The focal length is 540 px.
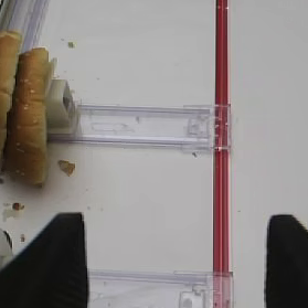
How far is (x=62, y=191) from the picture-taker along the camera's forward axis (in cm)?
37.9

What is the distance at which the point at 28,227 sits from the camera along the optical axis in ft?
1.205

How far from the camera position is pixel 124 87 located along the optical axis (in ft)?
1.396

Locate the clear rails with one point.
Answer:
[154, 127]

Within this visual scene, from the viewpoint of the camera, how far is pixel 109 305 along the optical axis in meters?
0.337

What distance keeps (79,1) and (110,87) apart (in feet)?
0.345

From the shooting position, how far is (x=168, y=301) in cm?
33.7

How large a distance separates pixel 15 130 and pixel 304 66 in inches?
9.24

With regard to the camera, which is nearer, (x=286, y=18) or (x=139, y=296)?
(x=139, y=296)

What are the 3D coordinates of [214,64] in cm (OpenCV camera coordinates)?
(5.0, -7.3, 43.4)

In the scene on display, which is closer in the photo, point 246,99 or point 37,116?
point 37,116

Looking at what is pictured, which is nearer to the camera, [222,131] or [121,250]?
[121,250]

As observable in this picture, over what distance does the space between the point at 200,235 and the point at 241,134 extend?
0.086 metres

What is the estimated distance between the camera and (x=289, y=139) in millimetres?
393

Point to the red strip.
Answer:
[221,136]

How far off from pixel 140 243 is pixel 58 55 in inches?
7.08

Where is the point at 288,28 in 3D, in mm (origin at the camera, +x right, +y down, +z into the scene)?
(116, -108, 452)

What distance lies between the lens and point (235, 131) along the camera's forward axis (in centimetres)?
39.9

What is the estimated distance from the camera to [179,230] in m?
0.361
